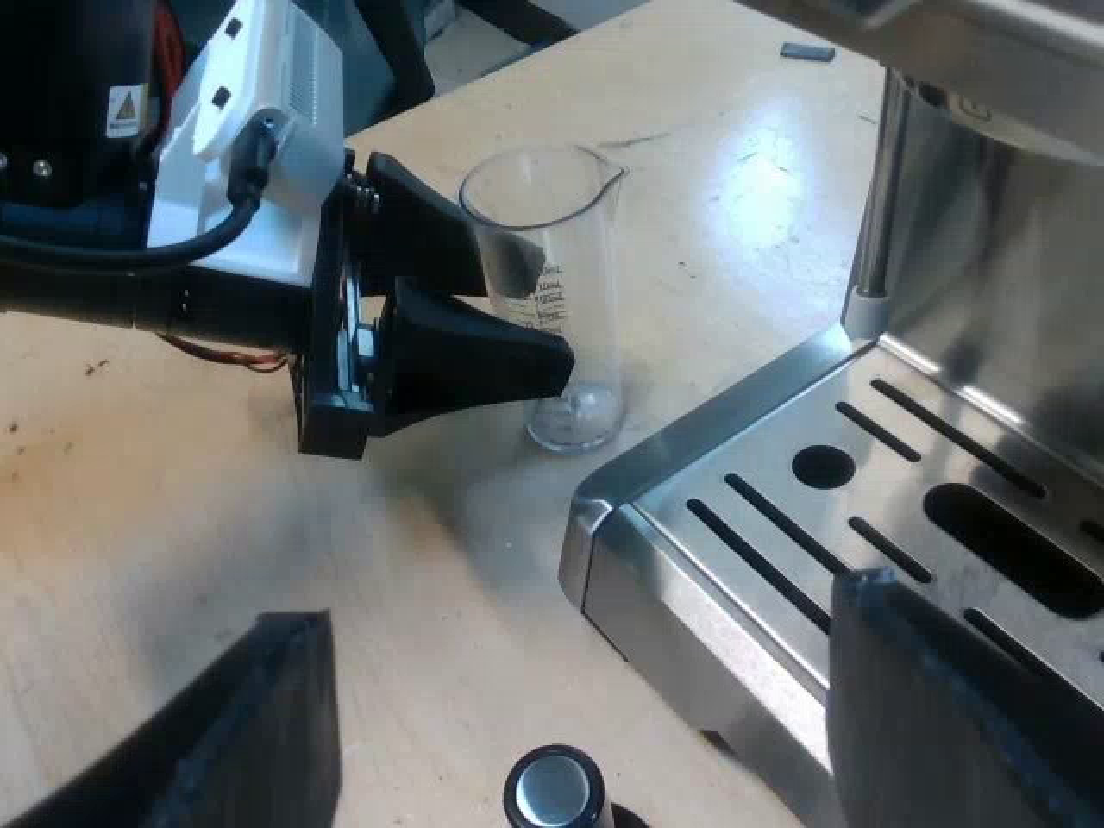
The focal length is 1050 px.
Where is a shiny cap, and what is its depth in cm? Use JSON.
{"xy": [556, 792], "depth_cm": 25.6}
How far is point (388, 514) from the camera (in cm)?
41.9
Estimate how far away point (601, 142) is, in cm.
59.3
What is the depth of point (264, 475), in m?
0.444
